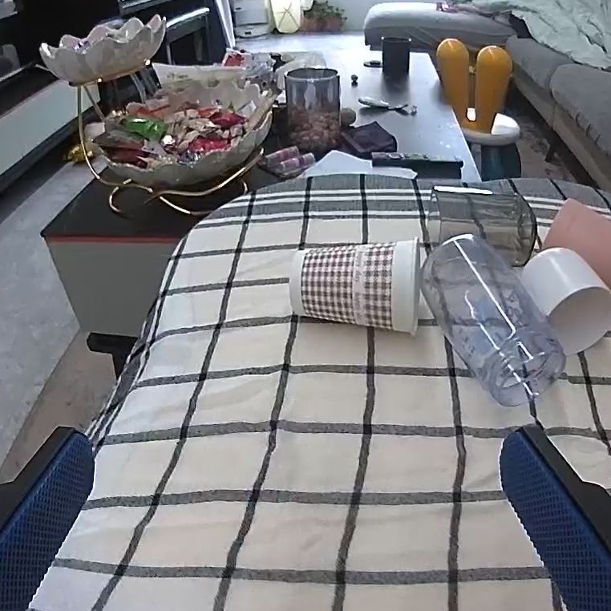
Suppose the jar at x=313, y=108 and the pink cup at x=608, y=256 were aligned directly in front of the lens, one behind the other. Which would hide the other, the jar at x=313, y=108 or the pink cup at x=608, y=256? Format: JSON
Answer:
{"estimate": "the pink cup"}
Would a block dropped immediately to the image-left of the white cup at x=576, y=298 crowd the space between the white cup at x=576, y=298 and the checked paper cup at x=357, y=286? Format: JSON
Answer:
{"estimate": "yes"}
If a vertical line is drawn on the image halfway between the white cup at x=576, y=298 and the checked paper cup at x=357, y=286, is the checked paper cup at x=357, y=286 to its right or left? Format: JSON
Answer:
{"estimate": "left"}
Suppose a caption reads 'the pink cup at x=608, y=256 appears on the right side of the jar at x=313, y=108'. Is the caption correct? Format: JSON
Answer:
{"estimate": "yes"}
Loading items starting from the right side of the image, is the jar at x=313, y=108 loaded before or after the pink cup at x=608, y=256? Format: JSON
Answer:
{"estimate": "after"}
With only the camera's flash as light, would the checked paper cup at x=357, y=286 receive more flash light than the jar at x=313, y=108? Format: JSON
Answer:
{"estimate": "yes"}
